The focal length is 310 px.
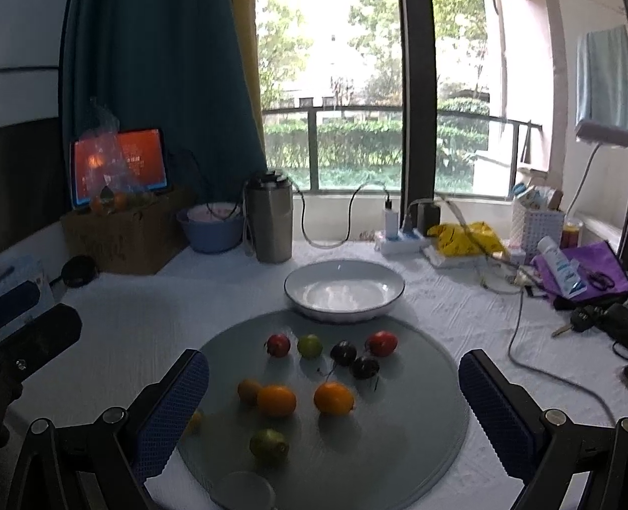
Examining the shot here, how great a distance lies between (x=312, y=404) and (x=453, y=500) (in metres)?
0.166

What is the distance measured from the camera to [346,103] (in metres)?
1.917

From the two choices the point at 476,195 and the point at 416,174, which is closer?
the point at 416,174

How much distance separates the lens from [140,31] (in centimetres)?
50.2

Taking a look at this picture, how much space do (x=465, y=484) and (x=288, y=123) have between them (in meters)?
2.182

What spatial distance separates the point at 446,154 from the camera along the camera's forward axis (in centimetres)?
202.0

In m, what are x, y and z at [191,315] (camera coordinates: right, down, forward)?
(-0.188, 0.090, 0.436)

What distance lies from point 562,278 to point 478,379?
1.497 ft

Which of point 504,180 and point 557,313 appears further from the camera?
point 504,180

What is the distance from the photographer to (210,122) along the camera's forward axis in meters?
0.635

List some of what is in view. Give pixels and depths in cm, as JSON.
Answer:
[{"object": "round grey mat", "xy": [417, 415], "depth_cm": 25.4}, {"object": "empty white plate", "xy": [343, 291], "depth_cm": 47.7}, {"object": "purple pouch", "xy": [586, 275], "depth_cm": 37.4}, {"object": "steel tumbler", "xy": [269, 215], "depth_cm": 55.8}]

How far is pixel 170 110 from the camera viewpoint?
2.087 ft

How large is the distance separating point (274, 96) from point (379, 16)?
93.9 cm

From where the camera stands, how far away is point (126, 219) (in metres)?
0.499

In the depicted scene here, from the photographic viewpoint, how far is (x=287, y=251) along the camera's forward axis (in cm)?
60.4

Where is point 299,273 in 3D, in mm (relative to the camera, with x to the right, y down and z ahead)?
(-23, 30, 497)

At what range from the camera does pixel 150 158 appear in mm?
632

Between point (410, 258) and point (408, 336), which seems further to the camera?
point (410, 258)
